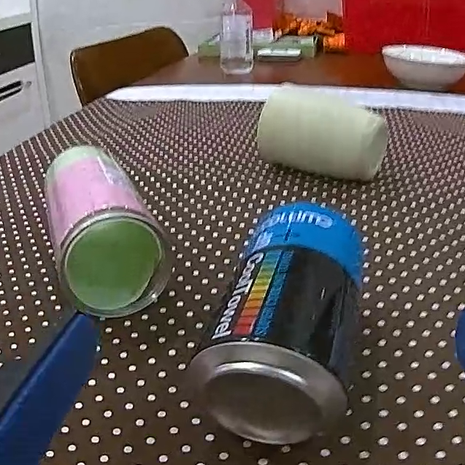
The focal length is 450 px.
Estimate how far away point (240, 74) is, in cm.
84.4
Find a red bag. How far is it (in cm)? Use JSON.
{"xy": [420, 0], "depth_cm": 100.4}
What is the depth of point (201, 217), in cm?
35.6
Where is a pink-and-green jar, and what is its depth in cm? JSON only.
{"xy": [106, 237], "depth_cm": 23.2}
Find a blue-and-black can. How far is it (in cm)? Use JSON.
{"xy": [292, 317], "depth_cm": 16.1}
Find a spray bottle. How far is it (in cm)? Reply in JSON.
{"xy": [235, 22], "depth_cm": 83.8}
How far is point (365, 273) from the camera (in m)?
0.29
